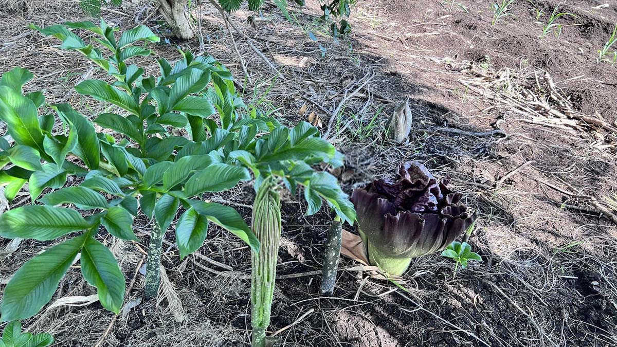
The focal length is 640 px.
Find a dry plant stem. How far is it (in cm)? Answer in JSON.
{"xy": [116, 314], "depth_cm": 138.2}
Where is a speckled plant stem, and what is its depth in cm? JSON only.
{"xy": [153, 262], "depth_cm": 141.8}
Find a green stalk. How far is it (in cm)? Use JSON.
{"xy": [264, 258], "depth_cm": 116.5}
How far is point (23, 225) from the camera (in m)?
1.004
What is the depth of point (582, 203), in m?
1.964
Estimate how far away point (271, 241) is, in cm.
114.2
